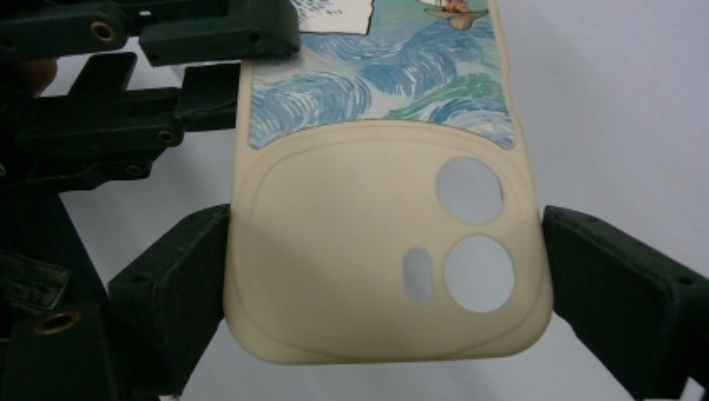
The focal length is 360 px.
> Of the case at pixel (351, 219) and the spot at (678, 181), which is a longer way from the camera? Reply in plain English.
The spot at (678, 181), I'd say.
> I'm wondering how far the spot at (388, 203) is from the case at pixel (351, 219). I need it in cm. A rough figure will do. Reply in plain English.
Roughly 1 cm.
> Let me know the depth of the spot at (388, 203). I need it in cm. A rough figure will do. Reply in plain English.
8 cm, roughly.
> What's the depth of the spot at (418, 117) in this frame, in cm? A rough figure will do. Reply in plain English.
Depth: 9 cm.
> is the spot at (514, 329) closer than 4 cm to the camera
Answer yes or no.
No.
> Distance of the spot at (358, 74) from the lens, in cm? A rough figure will do. Reply in plain English.
It's roughly 9 cm from the lens.
> Could you estimate how far the spot at (464, 99) is from the camera, in cm? A rough figure will do. Reply in plain English.
About 9 cm.
